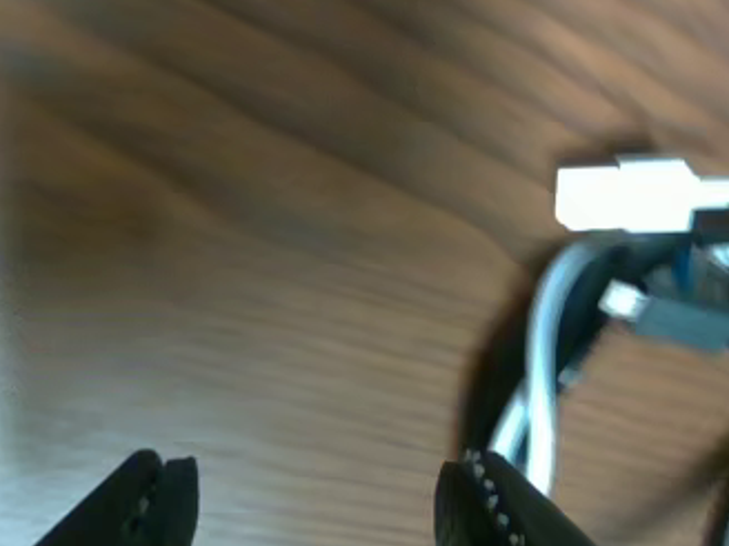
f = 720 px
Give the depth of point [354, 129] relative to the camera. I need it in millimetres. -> 144
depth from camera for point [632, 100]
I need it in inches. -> 6.6
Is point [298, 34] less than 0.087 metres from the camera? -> No
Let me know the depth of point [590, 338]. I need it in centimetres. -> 16.8
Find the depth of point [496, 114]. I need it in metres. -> 0.155
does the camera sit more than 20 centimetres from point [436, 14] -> No
